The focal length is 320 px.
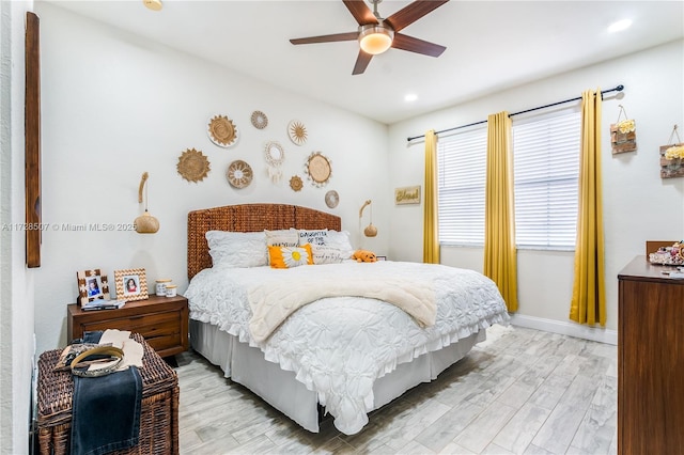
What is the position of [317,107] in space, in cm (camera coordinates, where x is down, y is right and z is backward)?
(-164, -33, -440)

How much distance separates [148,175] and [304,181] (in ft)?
5.95

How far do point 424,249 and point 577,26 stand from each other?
297 centimetres

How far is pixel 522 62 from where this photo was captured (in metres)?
3.35

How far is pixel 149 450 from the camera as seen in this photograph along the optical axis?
1425 mm

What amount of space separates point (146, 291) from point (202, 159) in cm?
136

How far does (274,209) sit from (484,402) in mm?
2764

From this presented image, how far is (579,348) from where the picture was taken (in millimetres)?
3146

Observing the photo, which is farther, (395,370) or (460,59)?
(460,59)

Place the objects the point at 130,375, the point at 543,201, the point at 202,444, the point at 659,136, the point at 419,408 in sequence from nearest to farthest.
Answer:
the point at 130,375 → the point at 202,444 → the point at 419,408 → the point at 659,136 → the point at 543,201

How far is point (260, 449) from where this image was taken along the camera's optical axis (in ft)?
5.60

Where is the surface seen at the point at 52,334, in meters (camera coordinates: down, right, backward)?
(0.82, -2.20, -2.46)

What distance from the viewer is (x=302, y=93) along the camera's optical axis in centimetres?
417

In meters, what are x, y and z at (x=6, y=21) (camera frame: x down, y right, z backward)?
(-0.41, -0.66, -0.64)

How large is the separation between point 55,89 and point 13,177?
253cm

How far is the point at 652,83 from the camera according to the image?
308cm

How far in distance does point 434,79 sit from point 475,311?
8.77ft

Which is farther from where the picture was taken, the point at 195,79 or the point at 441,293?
the point at 195,79

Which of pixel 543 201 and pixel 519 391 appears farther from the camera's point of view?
pixel 543 201

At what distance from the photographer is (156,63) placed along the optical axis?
9.93ft

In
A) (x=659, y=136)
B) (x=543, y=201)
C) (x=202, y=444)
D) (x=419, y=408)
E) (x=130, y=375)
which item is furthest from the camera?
(x=543, y=201)

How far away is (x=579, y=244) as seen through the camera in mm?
3410

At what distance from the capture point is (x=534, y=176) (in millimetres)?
3816
